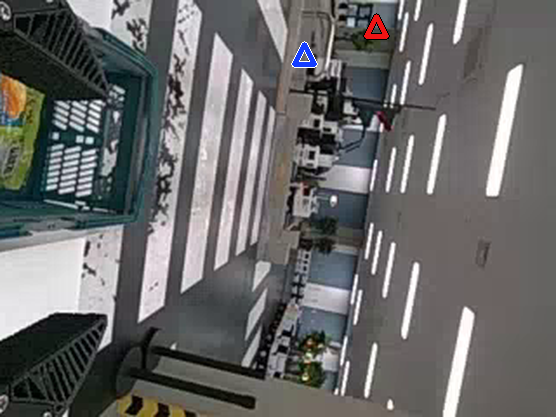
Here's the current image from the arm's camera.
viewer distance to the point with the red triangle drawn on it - 13.73 metres.
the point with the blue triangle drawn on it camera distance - 7.19 metres.
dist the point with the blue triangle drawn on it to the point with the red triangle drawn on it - 8.04 metres.
